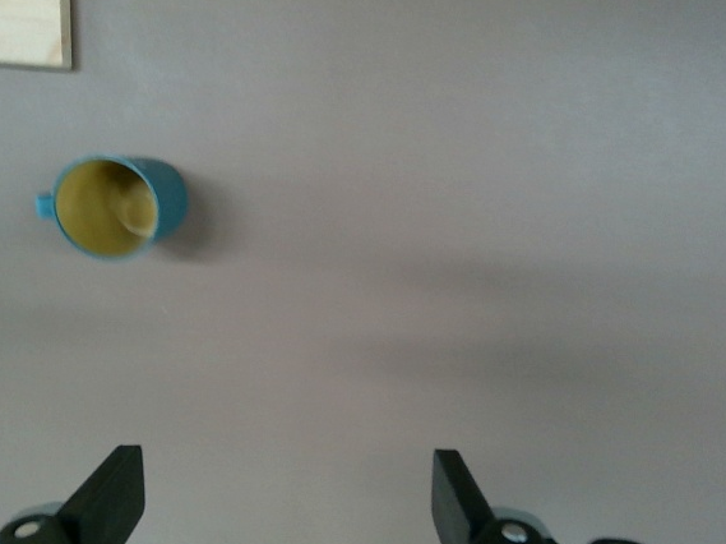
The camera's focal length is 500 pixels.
Which gripper side, left or right, should face away from the cup at (112, 203) for a sideways push, as the camera sees it? right
Would the handle at (45, 203) appear on the left or right if this photo were shown unmirrored? left
